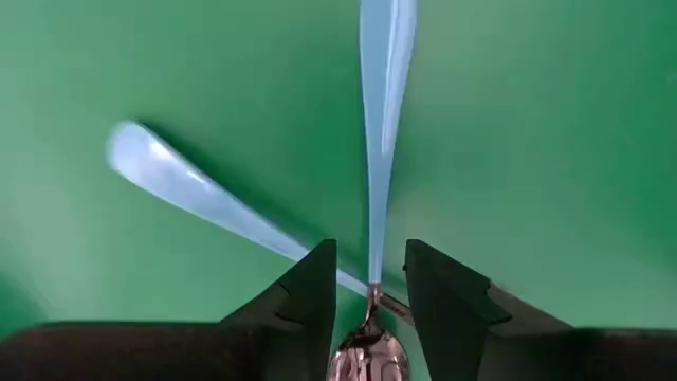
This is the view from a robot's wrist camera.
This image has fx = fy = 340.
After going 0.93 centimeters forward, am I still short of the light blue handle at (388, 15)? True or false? true
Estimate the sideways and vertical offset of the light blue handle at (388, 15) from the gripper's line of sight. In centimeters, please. 0.4 centimeters to the right and 7.0 centimeters up
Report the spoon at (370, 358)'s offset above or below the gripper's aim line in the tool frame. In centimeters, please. 5.3 centimeters down
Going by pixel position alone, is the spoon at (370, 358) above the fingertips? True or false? false
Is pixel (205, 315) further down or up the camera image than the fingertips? down
